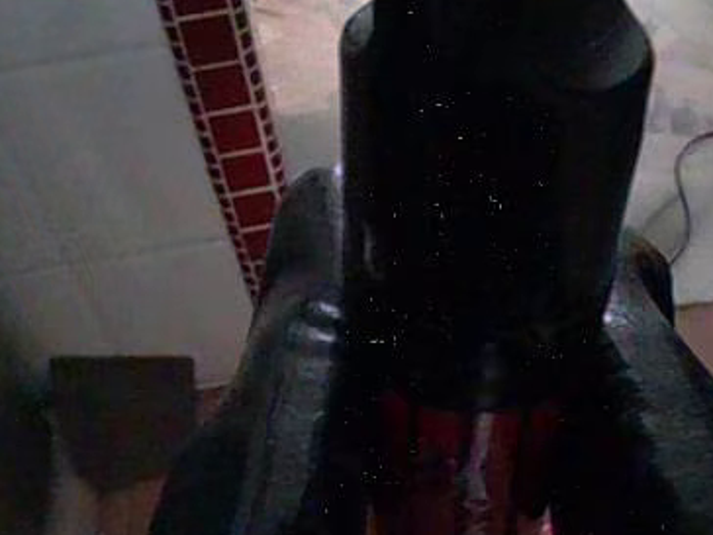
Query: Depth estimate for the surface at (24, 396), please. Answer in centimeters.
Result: Somewhere near 95 centimeters.
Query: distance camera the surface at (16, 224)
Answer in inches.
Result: Around 34 inches.
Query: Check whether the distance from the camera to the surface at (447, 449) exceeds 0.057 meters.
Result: Yes.
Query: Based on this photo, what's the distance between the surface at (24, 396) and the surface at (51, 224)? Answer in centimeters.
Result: That's roughly 22 centimeters.
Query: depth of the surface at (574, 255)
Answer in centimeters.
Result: It's about 6 centimeters away.
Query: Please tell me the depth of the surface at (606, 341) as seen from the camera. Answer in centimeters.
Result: About 7 centimeters from the camera.
